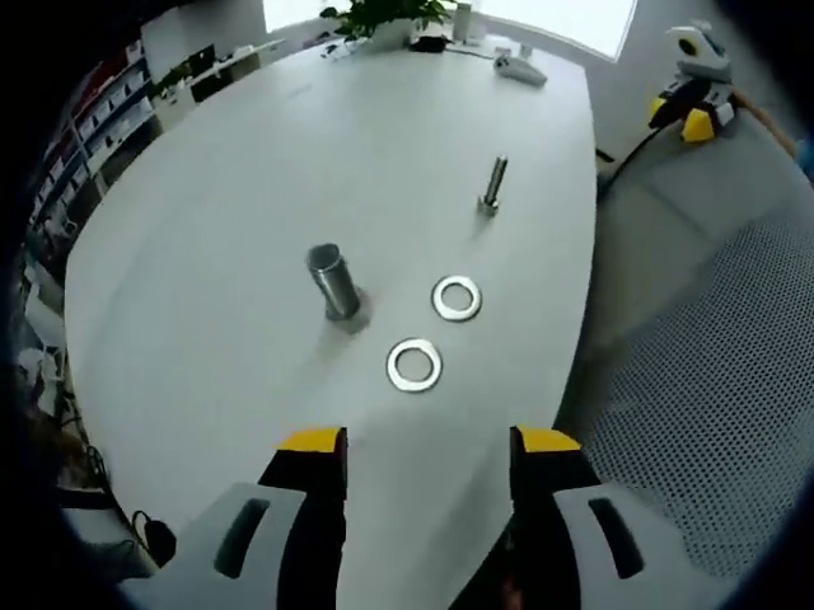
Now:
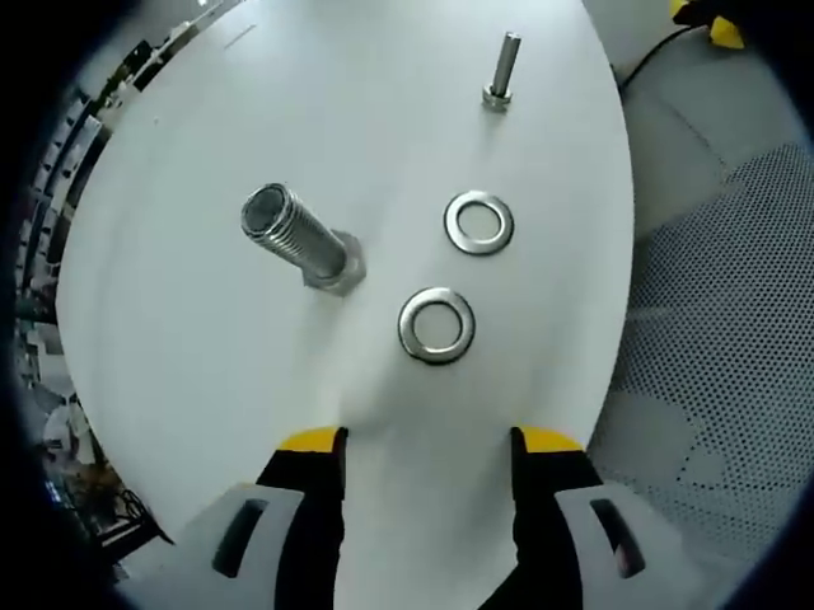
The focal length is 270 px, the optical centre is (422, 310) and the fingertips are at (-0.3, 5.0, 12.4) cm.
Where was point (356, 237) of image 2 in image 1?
[367, 294]
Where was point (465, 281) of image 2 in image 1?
[440, 338]
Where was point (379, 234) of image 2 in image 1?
[384, 295]
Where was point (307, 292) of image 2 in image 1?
[324, 323]
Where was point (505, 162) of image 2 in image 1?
[485, 256]
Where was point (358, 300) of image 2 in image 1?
[361, 338]
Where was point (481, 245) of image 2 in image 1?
[455, 315]
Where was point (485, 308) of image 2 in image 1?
[452, 359]
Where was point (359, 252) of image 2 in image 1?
[367, 304]
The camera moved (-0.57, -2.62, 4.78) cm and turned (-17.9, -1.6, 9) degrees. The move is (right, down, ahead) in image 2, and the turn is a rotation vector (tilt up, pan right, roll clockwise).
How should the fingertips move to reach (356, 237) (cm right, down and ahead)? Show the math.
In image 1: (367, 294)
Lens distortion: too large to triangulate
Depth by eye: about 13.5 cm
Right of the camera: about -3.5 cm
Down from the camera: about -3.8 cm
From the fingertips = (right, down, depth) - fingertips = (-3.5, -3.8, 13.5) - (-0.3, 5.0, 12.4) = (-3.2, -8.8, 1.1) cm
Would closing now pinch that exact spot? no
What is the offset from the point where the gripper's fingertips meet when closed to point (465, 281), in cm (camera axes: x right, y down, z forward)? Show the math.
In image 1: (440, 338)
Lens distortion: small
Corrected for the turn = (440, 338) rotated by (17.9, 1.6, -9) degrees = (446, 249)
Disparity in y = 249 - 281 = -32 px
Pixels from centre = 249 - 310 = -61 px
Depth = (focal length * move down - pixels from centre * move ahead) / disparity = (270 * (-2.62) - (-61) * 4.78) / (-32) = (-707.4 - (-291.58)) / (-32) = -415.82 / (-32) = 13.0 cm
Right of the camera = (x - centre x) * depth / focal length = (465 - 422) * 13.0 / 270 = 2.1 cm
Down from the camera = (y - centre y) * depth / focal length = (281 - 310) * 13.0 / 270 = -1.4 cm
From the fingertips = (right, down, depth) - fingertips = (2.1, -1.4, 13.0) - (-0.3, 5.0, 12.4) = (2.4, -6.4, 0.6) cm
Would closing now pinch that exact spot? no
